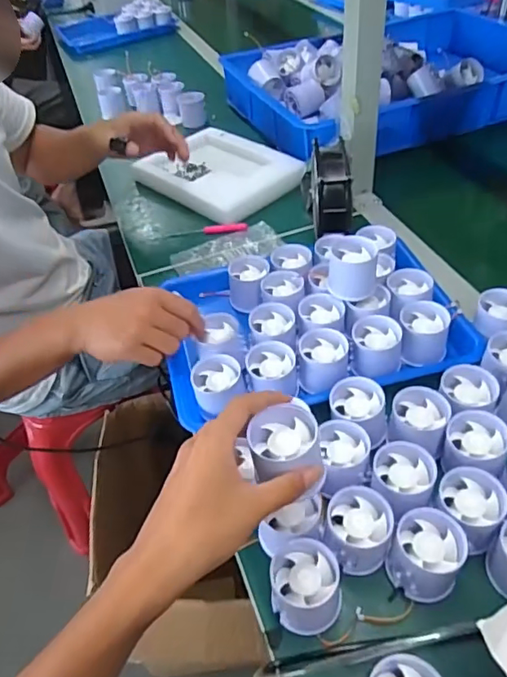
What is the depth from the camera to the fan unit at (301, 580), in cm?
41.3
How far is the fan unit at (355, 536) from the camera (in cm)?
43.7
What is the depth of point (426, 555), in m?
0.395
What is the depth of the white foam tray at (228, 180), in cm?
89.5
